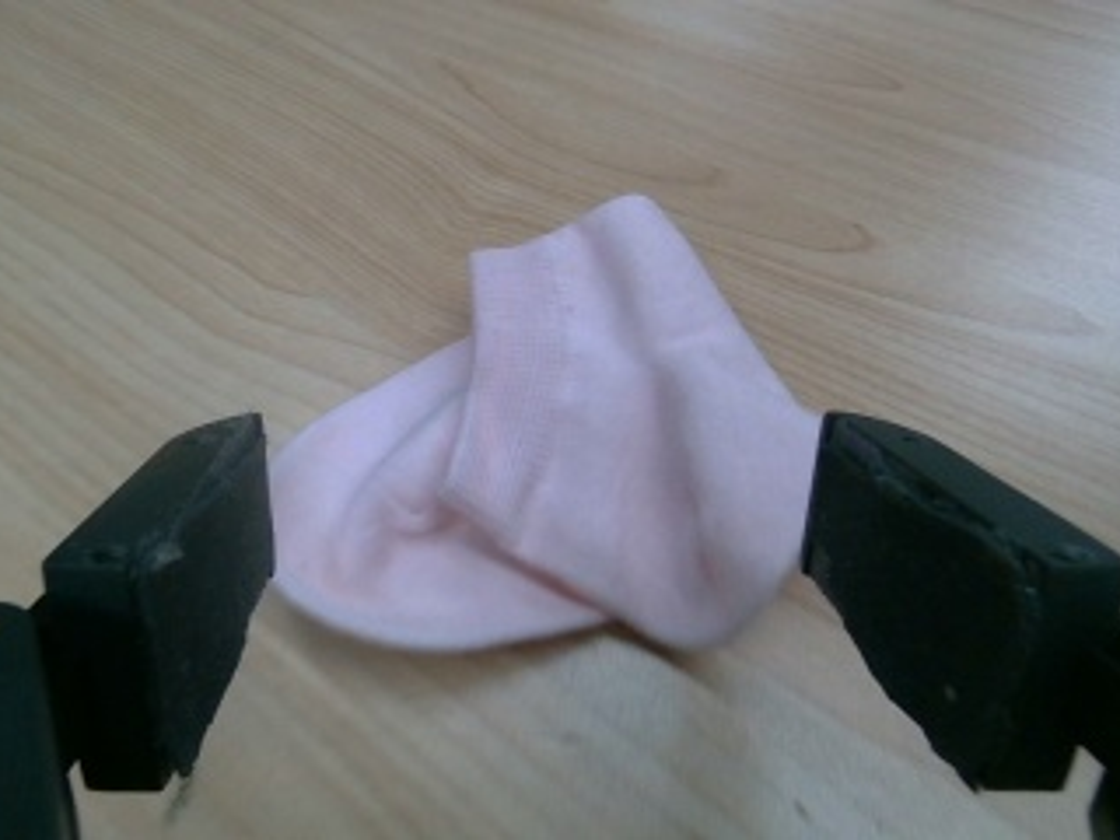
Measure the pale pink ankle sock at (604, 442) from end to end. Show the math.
True size ≈ 9.2 cm
Edge pixels: (402, 645), (731, 316)
Size in the image = sqrt((731 - 402)^2 + (645 - 316)^2) = 465 px
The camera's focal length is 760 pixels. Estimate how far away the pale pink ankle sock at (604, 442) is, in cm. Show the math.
Depth = focal length * true size / size in the image = 760 * 9.2 / 465 = 15.0 cm
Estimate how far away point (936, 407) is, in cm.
16.2
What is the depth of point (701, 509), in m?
0.14
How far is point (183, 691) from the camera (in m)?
0.07
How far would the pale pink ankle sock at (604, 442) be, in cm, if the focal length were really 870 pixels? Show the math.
Depth = focal length * true size / size in the image = 870 * 9.2 / 465 = 17.2 cm
